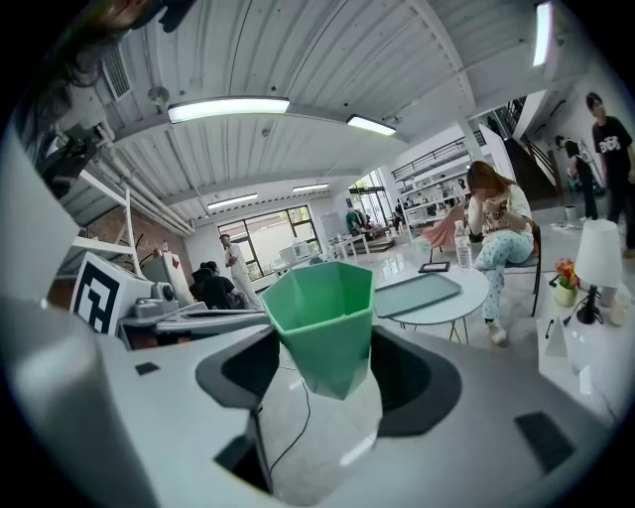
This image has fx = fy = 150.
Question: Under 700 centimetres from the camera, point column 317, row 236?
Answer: yes

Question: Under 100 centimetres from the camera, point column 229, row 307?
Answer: no

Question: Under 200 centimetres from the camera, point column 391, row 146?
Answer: no

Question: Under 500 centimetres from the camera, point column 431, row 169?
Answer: yes

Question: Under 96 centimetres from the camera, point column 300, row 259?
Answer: no

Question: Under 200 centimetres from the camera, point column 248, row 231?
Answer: no

